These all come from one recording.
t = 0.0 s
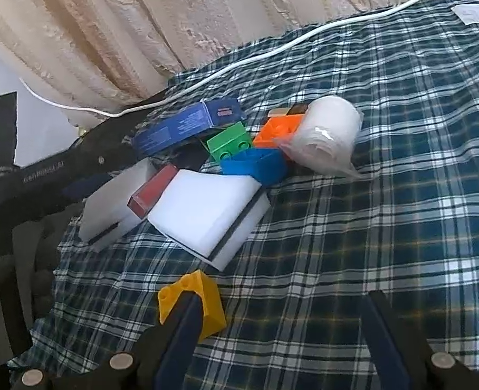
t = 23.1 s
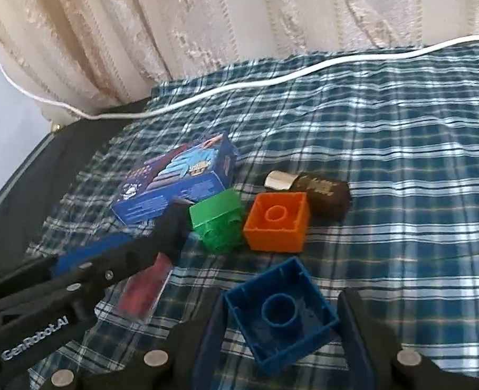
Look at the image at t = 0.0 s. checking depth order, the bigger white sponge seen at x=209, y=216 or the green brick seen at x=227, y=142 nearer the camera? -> The bigger white sponge.
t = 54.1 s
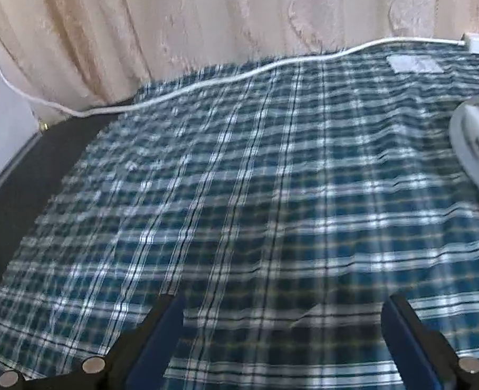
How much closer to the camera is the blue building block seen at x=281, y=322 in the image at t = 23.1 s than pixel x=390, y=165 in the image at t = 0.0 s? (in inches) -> 3 inches.
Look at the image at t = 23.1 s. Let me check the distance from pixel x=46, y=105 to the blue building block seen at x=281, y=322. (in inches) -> 27 inches.
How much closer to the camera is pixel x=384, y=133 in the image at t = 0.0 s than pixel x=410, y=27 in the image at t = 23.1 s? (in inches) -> 5 inches.
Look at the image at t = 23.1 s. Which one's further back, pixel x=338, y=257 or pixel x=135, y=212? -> Pixel x=135, y=212.
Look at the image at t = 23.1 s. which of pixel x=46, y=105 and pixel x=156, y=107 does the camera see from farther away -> Pixel x=46, y=105.
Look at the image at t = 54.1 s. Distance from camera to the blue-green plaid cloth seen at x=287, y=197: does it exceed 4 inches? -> Yes.
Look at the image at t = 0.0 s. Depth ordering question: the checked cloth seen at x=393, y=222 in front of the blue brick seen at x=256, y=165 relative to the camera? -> Yes.
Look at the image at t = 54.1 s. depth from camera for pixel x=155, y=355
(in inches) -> 3 inches.
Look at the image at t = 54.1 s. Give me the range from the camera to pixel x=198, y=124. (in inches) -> 17 inches.
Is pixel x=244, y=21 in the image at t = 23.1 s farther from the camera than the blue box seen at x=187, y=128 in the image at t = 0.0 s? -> Yes.
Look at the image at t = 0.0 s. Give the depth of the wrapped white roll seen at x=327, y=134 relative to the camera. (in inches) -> 7 inches.
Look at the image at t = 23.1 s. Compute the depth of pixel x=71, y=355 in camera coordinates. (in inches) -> 7 inches.
